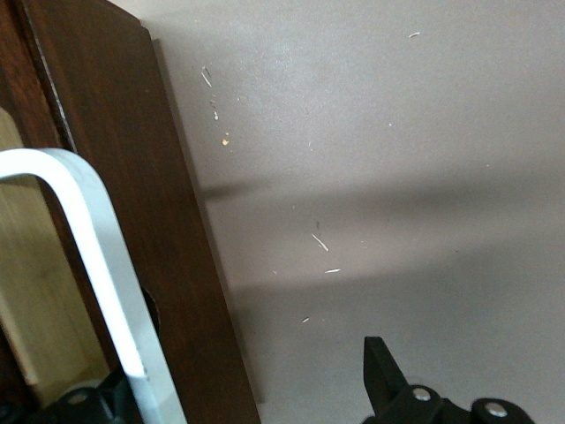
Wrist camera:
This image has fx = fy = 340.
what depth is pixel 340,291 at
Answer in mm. Approximately 260 millimetres.
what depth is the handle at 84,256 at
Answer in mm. Approximately 107 millimetres.
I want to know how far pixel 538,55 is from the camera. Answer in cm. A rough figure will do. Approximately 20 centimetres.
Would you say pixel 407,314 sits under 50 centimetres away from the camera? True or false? True.
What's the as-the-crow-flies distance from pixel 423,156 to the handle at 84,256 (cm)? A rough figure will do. Approximately 20 centimetres.
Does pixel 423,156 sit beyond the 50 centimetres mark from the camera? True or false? False.
